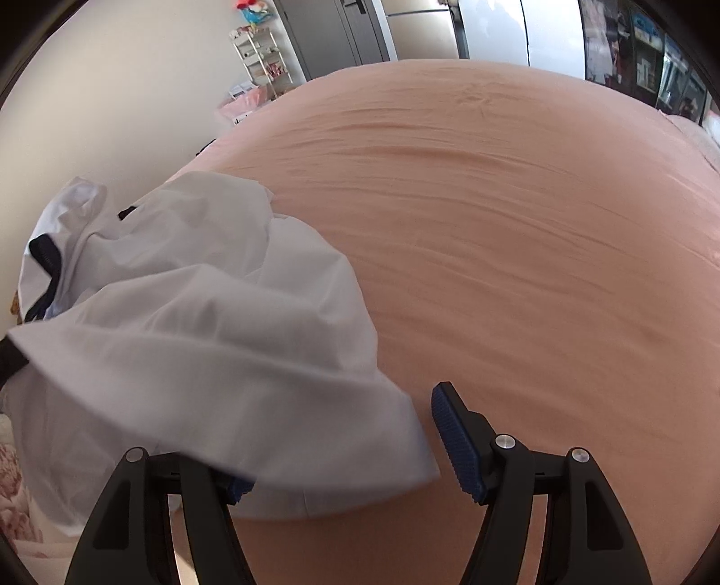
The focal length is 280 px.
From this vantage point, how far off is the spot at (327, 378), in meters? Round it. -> 0.10 m, roughly.
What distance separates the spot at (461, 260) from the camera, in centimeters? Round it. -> Around 18 cm.
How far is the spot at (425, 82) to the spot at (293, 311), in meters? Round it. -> roughly 0.70 m
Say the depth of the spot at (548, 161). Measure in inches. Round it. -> The camera is 9 in from the spot at (548, 161).
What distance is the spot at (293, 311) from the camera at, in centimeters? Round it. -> Roughly 10 cm from the viewpoint.
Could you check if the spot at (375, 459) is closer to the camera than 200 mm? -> yes
